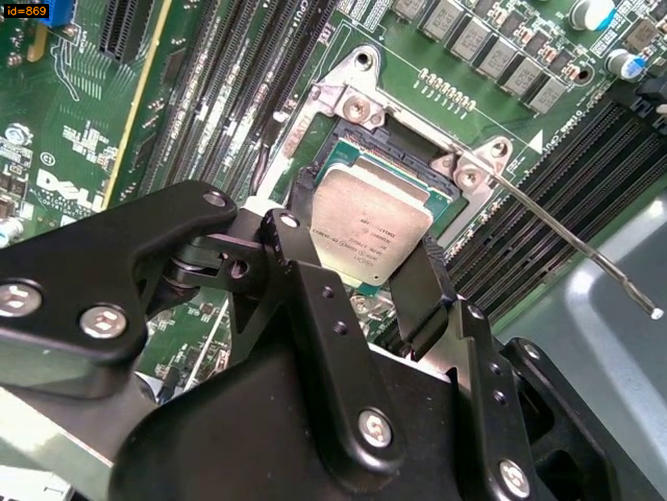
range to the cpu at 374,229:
14.4 cm.
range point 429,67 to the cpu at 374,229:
5.5 cm.
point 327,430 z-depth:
6.2 cm.
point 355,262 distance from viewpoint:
15.2 cm.
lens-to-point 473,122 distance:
13.8 cm.
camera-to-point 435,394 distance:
8.7 cm.
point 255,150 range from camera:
14.5 cm.
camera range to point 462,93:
13.3 cm.
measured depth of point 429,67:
12.9 cm.
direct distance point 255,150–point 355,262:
5.4 cm.
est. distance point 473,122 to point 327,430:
11.4 cm.
